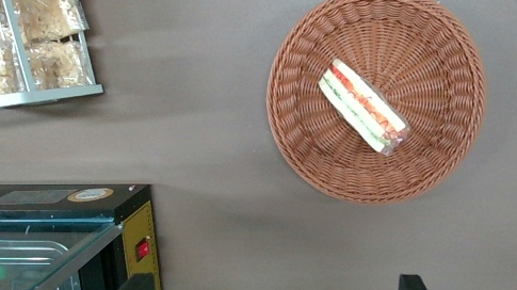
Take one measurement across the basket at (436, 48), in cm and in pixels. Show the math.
Physical size: about 29.1 cm
Edge pixels: (267, 94), (484, 94)
Apparent size = 484 - 267 = 217 px
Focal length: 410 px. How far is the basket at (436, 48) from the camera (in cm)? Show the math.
Distance from the camera = focal length * physical size / apparent size = 410 * 29.1 / 217 = 55.0 cm
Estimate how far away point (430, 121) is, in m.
0.603
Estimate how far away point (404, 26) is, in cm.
57.4
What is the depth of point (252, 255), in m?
0.680
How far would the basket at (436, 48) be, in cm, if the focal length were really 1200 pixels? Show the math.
Distance from the camera = focal length * physical size / apparent size = 1200 * 29.1 / 217 = 160.9 cm
